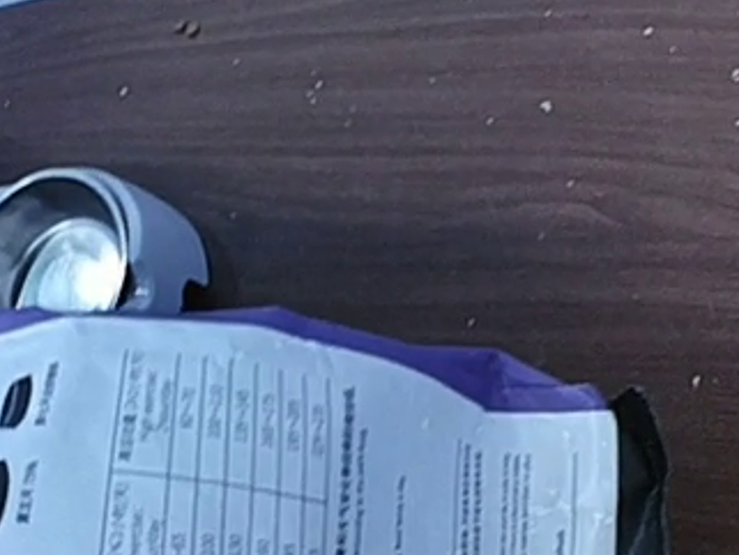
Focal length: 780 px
the spot at (337,537) distance from viewpoint	7 inches
measured distance the spot at (208,162) to the spot at (466,300)	7 inches
the spot at (466,300) depth	14 inches
relative depth the spot at (521,291) wrt the spot at (132,487)	8 inches
camera depth of the spot at (97,150)	19 inches
